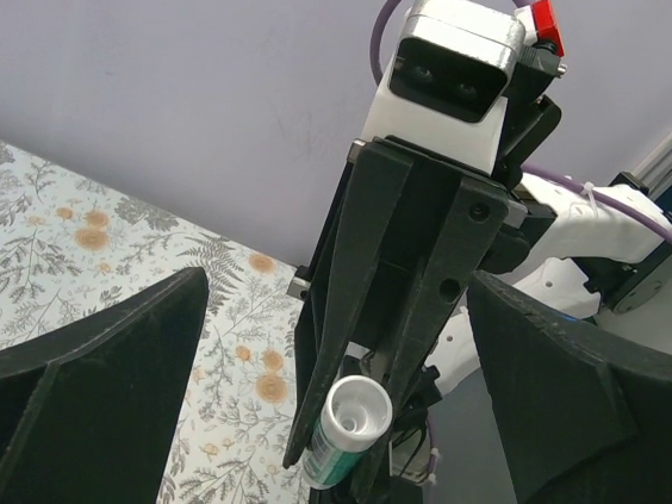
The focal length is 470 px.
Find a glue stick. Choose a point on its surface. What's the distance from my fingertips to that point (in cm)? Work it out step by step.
Where the fingertips would meet: at (335, 279), depth ≈ 14.9 cm
Glue stick: at (355, 417), depth ≈ 14.2 cm
Forward = object depth − fingertip depth = 14.2 − 14.9 = -0.7 cm
Right of the fingertips ≈ 0.6 cm
Down from the fingertips ≈ 4.2 cm
Straight-line distance = √(forward² + right² + down²) = √((-0.7)² + 0.6² + 4.2²) = 4.3 cm
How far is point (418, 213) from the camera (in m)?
0.197
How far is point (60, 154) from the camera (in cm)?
70.9
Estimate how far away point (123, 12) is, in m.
0.597
